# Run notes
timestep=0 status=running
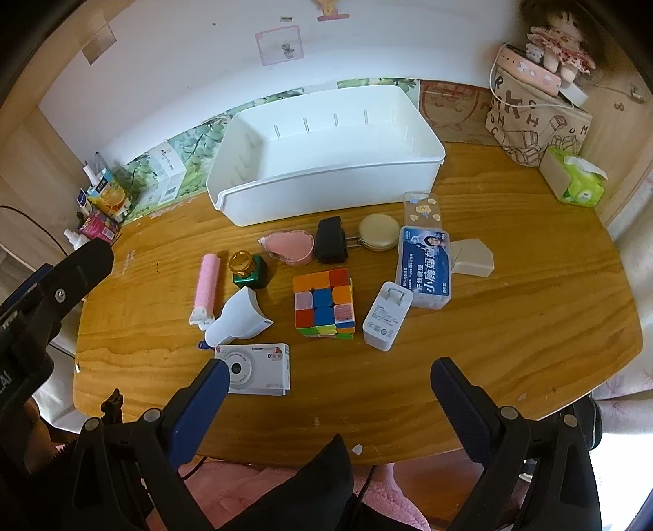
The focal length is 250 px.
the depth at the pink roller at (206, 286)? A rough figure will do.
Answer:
30 cm
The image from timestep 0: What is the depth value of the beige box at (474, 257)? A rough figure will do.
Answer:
26 cm
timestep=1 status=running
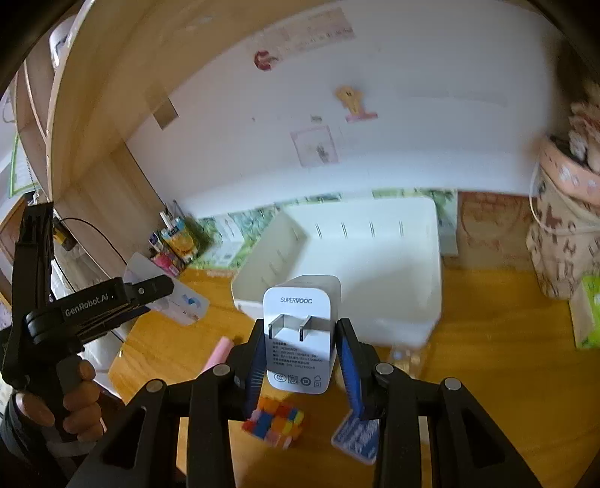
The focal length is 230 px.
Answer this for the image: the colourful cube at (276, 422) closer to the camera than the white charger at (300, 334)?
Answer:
No
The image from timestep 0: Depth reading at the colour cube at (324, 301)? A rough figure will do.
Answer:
23 cm
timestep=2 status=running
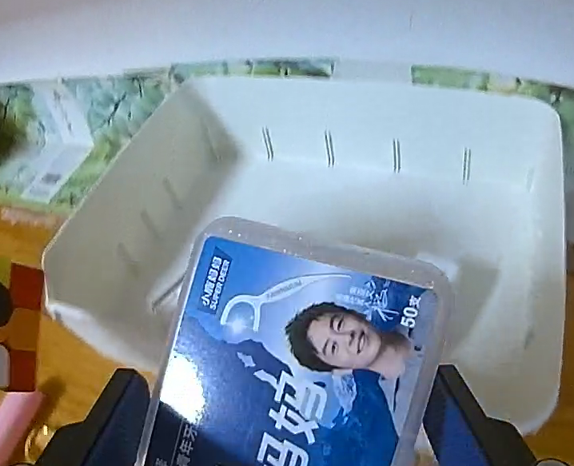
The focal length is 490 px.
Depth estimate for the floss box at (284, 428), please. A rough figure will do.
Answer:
9 cm
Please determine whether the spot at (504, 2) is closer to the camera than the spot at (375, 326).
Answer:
No
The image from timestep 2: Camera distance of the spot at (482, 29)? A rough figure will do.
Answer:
30 cm
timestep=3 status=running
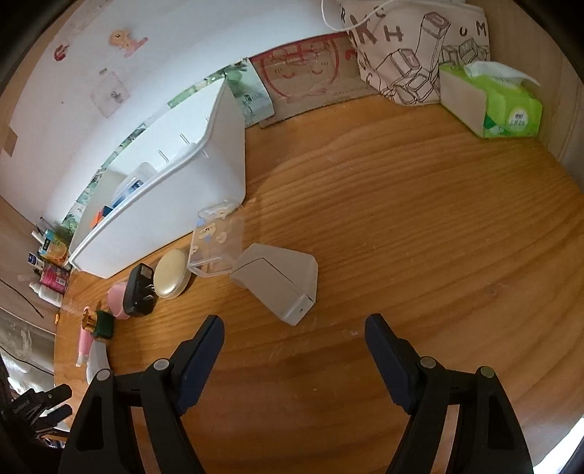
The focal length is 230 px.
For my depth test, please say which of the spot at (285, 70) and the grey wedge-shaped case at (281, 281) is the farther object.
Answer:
The spot at (285, 70)
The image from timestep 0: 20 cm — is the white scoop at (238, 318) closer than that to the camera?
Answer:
No
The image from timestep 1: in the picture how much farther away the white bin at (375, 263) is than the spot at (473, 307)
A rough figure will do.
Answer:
13 cm
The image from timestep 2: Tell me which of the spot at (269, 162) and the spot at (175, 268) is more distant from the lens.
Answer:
The spot at (269, 162)
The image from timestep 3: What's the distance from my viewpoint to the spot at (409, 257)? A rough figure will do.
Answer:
14 cm
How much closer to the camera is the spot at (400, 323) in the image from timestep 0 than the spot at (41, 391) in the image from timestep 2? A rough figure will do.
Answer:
12 cm
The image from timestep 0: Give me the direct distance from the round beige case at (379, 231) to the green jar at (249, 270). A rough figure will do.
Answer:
16 cm
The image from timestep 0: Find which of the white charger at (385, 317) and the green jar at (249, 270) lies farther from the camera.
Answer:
The green jar
